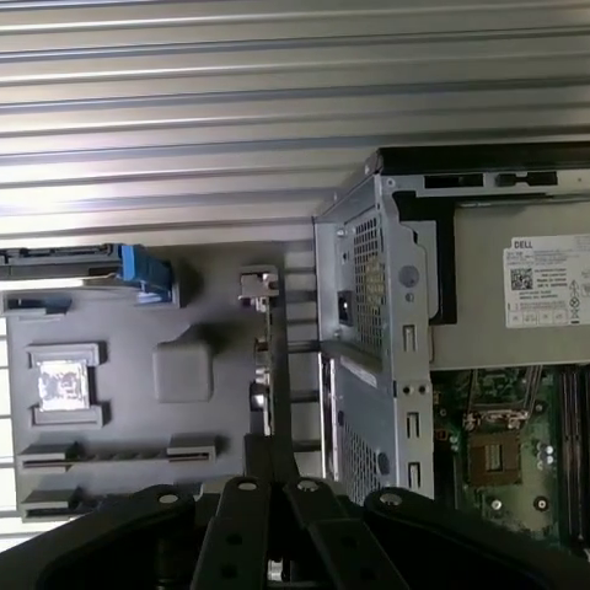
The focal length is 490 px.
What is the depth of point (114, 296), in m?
0.370
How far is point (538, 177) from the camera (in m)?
0.215
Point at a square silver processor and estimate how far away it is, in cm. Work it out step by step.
Position in the image: (64, 387)
Edges: (38, 385), (89, 385)
Apparent size = 89 − 38 = 51 px
Actual size ≈ 3.7 cm
Distance from the camera = focal length × actual size ÷ apparent size = 490 × 3.7 ÷ 51 = 35.5 cm
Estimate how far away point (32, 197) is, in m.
0.378
